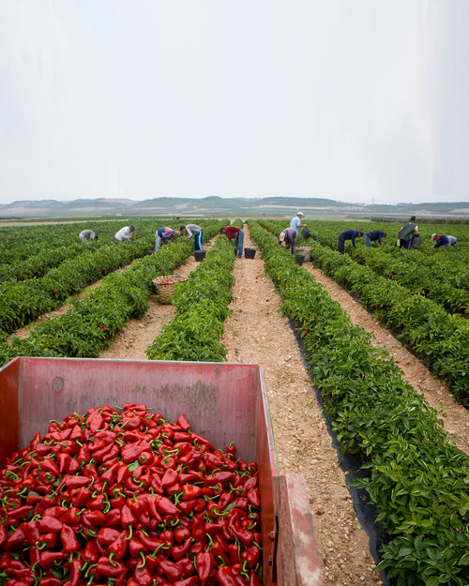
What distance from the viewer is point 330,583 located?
262 centimetres

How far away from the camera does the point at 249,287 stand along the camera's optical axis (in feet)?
38.1

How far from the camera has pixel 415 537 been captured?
2289 millimetres

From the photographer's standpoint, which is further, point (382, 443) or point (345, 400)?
point (345, 400)

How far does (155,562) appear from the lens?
6.25 feet

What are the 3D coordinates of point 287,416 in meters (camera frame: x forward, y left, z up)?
(4.65, -0.78, -1.82)

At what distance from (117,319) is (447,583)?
19.6ft

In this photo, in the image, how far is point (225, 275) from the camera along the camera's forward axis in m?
9.70

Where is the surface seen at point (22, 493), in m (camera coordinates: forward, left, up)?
(2.23, 1.50, -1.42)

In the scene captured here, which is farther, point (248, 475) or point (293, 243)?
point (293, 243)

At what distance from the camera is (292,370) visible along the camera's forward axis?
5.89 meters

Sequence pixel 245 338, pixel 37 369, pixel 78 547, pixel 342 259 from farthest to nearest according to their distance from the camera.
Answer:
pixel 342 259
pixel 245 338
pixel 37 369
pixel 78 547

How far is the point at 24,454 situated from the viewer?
2.67 metres

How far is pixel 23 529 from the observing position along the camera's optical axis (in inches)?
80.5

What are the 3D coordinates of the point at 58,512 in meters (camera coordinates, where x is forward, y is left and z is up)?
(2.08, 1.16, -1.45)

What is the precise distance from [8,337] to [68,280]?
8.89 ft

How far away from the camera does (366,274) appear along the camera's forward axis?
9.28 metres

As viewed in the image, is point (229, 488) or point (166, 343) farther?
point (166, 343)

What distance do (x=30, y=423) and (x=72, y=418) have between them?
2.10 feet

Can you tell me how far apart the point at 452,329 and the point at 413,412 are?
3.31 m

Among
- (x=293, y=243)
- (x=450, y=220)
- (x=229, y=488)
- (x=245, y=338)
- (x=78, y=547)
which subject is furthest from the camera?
(x=450, y=220)

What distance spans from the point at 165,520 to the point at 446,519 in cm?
196

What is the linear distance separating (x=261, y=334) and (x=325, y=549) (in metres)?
4.91
